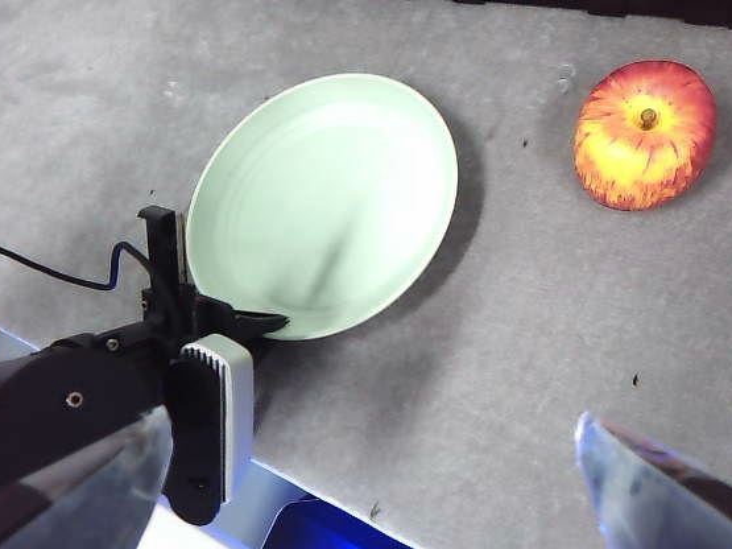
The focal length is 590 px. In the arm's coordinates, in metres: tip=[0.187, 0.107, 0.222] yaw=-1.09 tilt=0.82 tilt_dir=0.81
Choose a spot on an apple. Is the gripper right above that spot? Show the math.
Apple: pixel (645, 131)
Spot straight below the gripper: (501, 510)
Error right in the picture ≈ 0.091 m
Error up in the picture ≈ 0.172 m
Picture right, in the arm's axes = (cos(yaw), sin(yaw)) = (cos(-1.09), sin(-1.09)) = (0.462, -0.887)
Picture up, in the arm's axes = (-sin(yaw), cos(yaw)) = (0.887, 0.462)
Move = error right * picture right + error up * picture up = 0.091 * (0.462, -0.887) + 0.172 * (0.887, 0.462) = (0.195, -0.001) m
New position = tip + move = (0.187, 0.107) + (0.195, -0.001) = (0.382, 0.106) m
Length of the move = sqrt(0.195^2 + (-0.001)^2) = 0.195 m
Lined up (within 0.02 m)? 0.195 >= 0.02, so no
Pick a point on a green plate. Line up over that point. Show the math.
Green plate: pixel (329, 199)
Spot straight below the gripper: (501, 510)
Error right in the picture ≈ -0.108 m
Error up in the picture ≈ 0.213 m
Picture right, in the arm's axes = (cos(yaw), sin(yaw)) = (cos(-1.09), sin(-1.09)) = (0.462, -0.887)
Picture up, in the arm's axes = (-sin(yaw), cos(yaw)) = (0.887, 0.462)
Move = error right * picture right + error up * picture up = -0.108 * (0.462, -0.887) + 0.213 * (0.887, 0.462) = (0.139, 0.194) m
New position = tip + move = (0.187, 0.107) + (0.139, 0.194) = (0.326, 0.301) m
Length of the move = sqrt(0.139^2 + 0.194^2) = 0.239 m
Lined up already (within 0.02 m)? 0.239 >= 0.02, so no
